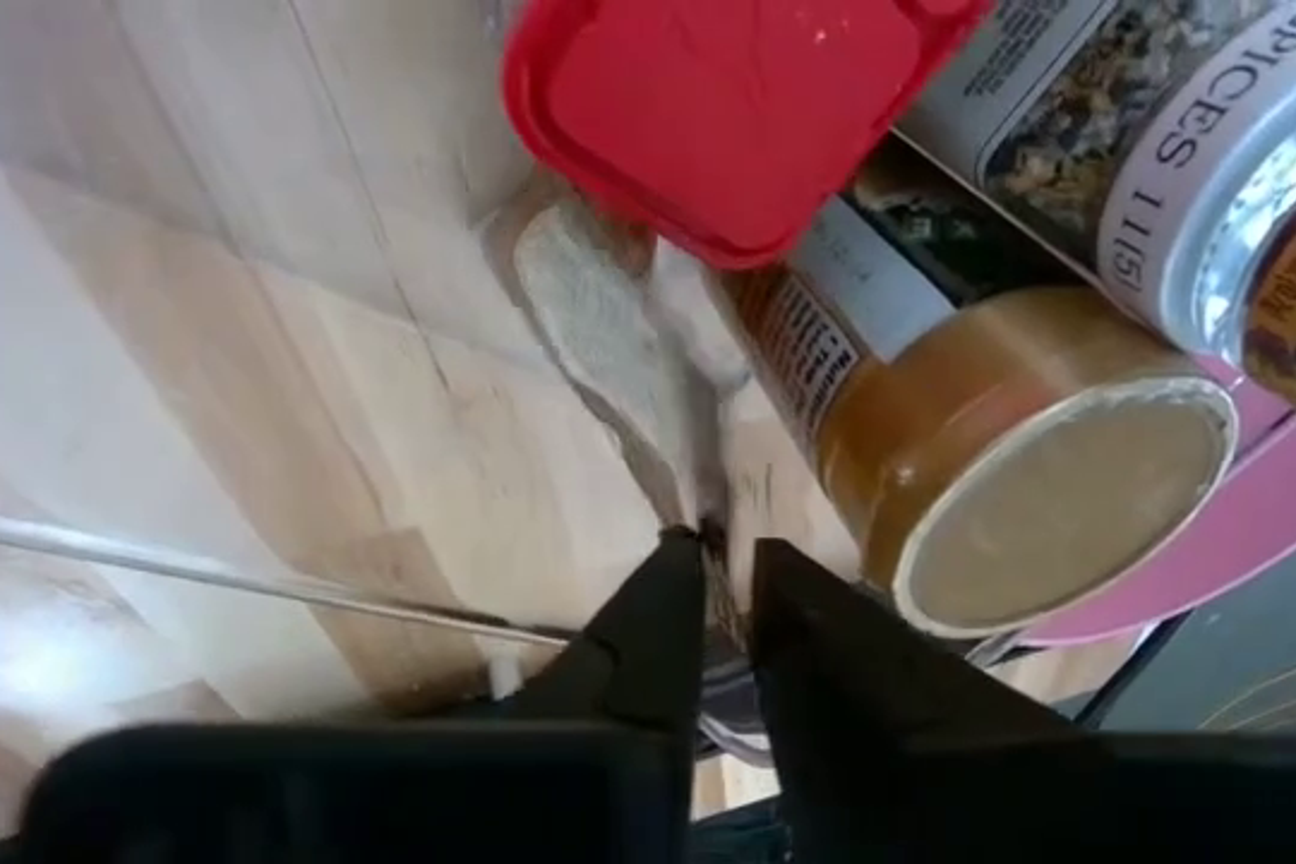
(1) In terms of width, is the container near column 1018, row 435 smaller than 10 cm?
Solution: Yes
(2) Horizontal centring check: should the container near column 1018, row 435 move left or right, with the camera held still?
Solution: left
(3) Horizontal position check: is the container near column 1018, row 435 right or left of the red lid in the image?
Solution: right
